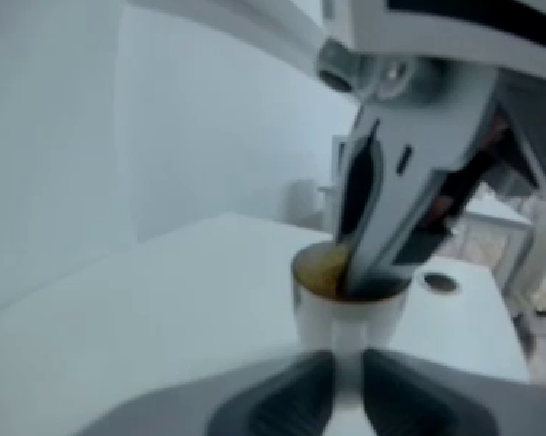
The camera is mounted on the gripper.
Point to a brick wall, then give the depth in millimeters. No brick wall in view, so I can't say.
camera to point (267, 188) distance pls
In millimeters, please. 1005 millimeters
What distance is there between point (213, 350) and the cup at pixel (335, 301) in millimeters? 143 millimeters
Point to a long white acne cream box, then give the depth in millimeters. I don't see any long white acne cream box in this image.
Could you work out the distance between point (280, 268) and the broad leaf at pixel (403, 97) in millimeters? There isn't a broad leaf in this view.
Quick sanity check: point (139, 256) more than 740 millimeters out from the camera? nope
